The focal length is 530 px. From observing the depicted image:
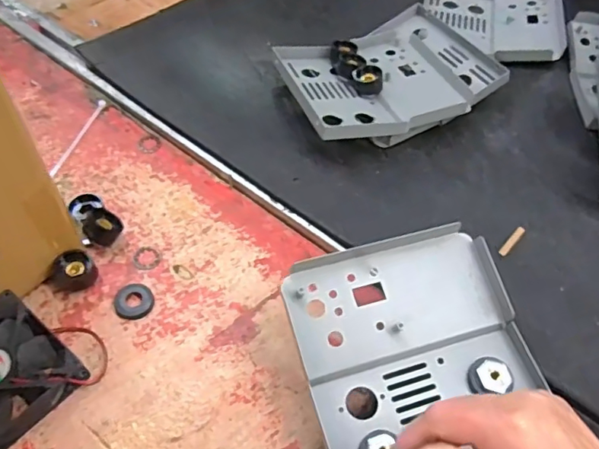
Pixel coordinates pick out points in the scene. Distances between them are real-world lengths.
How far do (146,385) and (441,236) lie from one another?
24.9 centimetres

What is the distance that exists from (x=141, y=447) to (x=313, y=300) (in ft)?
0.524

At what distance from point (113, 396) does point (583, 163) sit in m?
0.484

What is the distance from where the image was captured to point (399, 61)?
61.2 centimetres

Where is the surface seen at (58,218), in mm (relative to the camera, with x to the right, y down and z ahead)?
(-186, -4, 418)

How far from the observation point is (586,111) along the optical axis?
0.575 meters

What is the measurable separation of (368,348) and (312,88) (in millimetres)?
307

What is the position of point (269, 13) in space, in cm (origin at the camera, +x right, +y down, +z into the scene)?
(-3.8, -27.0, 69.8)

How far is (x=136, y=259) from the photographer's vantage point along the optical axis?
0.465 m

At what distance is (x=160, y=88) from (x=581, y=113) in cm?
45.9

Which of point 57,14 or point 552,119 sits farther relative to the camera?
point 57,14

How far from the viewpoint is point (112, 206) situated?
496mm

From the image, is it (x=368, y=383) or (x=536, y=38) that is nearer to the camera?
(x=368, y=383)

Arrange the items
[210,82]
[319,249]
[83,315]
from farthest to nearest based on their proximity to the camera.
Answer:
[210,82]
[319,249]
[83,315]

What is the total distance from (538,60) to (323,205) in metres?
0.334

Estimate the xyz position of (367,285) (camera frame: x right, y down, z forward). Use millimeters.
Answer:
(50, 45, 384)

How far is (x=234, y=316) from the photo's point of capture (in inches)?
17.06

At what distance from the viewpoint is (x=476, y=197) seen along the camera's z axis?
486 mm

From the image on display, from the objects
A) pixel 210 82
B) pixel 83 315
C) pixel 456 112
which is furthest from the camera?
pixel 210 82

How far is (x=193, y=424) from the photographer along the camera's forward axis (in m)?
0.379

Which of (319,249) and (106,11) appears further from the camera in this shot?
(106,11)

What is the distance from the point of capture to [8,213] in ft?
1.278

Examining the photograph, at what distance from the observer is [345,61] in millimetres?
585
